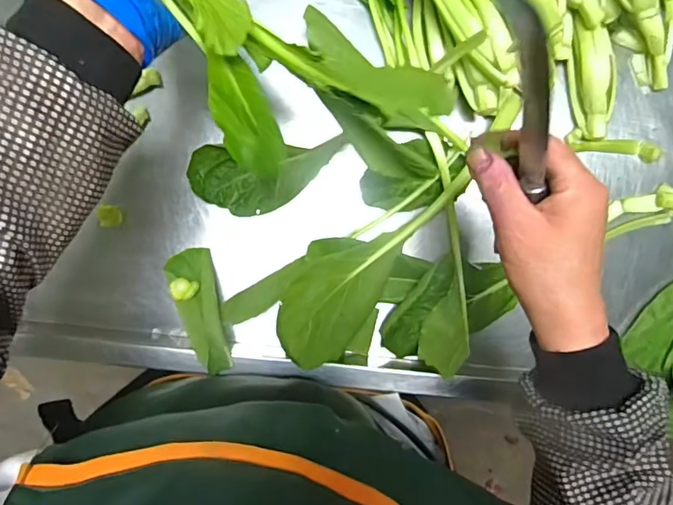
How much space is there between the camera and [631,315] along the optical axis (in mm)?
500

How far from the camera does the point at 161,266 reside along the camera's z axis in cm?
49.2

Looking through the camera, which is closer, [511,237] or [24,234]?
[24,234]

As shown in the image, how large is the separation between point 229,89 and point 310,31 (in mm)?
158

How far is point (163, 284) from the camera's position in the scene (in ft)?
1.61

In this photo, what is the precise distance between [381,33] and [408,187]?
5.76 inches

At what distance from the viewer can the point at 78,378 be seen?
1328mm

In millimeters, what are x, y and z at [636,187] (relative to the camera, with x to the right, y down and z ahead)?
(296, -64, 490)

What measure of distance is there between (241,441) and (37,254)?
15.1 centimetres

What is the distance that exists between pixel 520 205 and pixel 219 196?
290 millimetres

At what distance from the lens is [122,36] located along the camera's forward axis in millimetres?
273

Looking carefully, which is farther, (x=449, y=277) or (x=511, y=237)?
(x=449, y=277)

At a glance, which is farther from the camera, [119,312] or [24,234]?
[119,312]

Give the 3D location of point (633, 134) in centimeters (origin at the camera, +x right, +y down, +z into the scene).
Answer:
(29.3, -11.6, 48.9)

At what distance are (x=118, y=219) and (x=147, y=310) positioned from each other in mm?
93

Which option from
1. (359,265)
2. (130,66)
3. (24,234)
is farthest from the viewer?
(359,265)

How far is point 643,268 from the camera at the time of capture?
1.635 feet

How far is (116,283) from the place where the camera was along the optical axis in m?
0.49

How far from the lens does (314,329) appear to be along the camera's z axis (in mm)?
445

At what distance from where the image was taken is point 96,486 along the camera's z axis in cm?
20.0

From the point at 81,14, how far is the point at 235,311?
0.930 feet

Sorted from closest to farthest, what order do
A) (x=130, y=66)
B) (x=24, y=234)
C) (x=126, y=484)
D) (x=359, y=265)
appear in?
(x=126, y=484) < (x=24, y=234) < (x=130, y=66) < (x=359, y=265)

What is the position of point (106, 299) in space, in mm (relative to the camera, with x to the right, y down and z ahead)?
(-229, 47, 494)
